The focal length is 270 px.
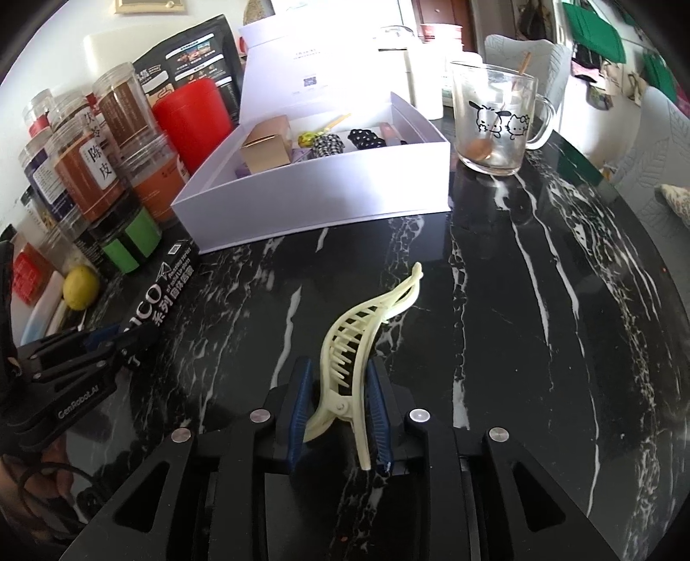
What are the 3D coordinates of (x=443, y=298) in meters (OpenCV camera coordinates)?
(0.061, 0.002, 0.147)

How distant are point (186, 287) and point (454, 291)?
0.682ft

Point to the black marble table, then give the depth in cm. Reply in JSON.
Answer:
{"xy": [539, 345], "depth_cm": 11.4}

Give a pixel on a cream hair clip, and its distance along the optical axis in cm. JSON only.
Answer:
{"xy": [362, 328], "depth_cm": 13.4}

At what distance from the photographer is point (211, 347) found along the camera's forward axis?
0.522 ft

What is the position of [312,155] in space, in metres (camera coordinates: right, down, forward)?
(-0.030, -0.161, 0.277)

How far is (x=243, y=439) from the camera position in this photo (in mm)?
65

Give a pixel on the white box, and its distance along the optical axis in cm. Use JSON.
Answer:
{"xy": [324, 206], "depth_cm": 19.1}

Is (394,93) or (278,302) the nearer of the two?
(278,302)

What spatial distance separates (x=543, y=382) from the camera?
10.2 centimetres

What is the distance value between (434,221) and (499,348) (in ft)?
0.354

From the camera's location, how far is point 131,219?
211mm

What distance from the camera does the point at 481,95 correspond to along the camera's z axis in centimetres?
15.1

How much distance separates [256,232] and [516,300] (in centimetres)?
19.8

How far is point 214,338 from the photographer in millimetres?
164

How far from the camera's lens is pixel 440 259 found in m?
0.164

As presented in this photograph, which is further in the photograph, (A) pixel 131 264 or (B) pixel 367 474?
(A) pixel 131 264

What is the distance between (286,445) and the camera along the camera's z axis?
68mm

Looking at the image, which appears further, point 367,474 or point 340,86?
point 340,86

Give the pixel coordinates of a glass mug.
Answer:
[496, 124]

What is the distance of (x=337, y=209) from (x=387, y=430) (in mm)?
161
